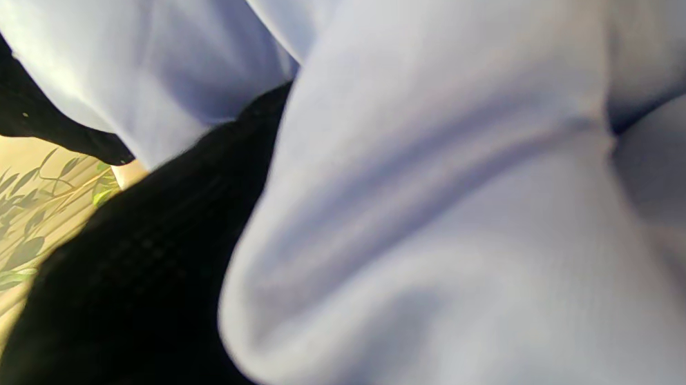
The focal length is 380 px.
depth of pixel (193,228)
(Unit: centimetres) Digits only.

5.9

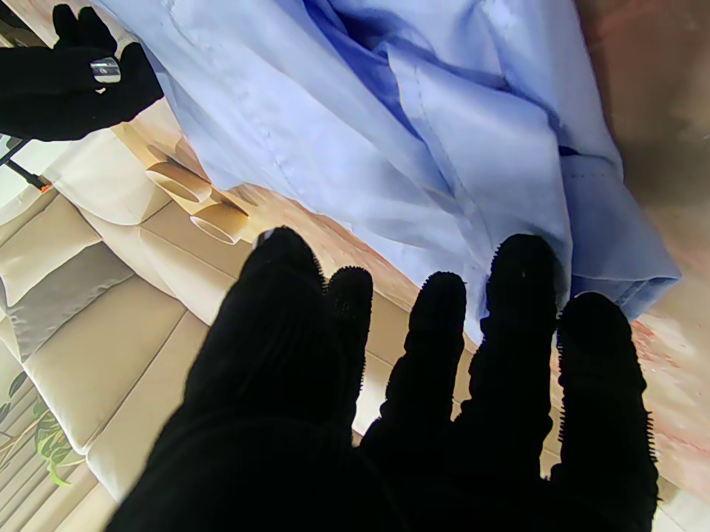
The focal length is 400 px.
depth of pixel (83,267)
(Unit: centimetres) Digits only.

73.1

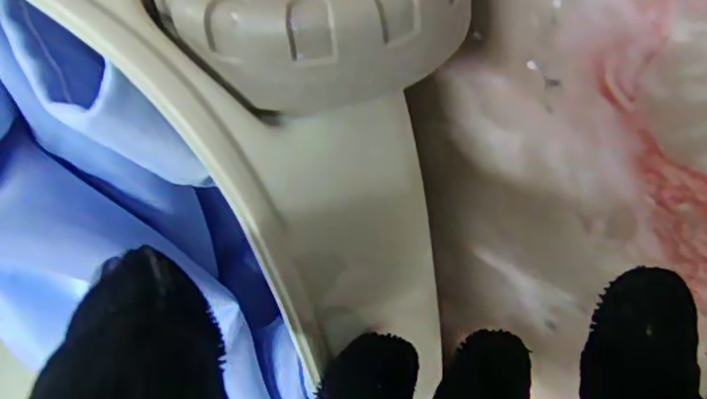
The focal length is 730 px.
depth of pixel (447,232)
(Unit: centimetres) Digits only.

20.9

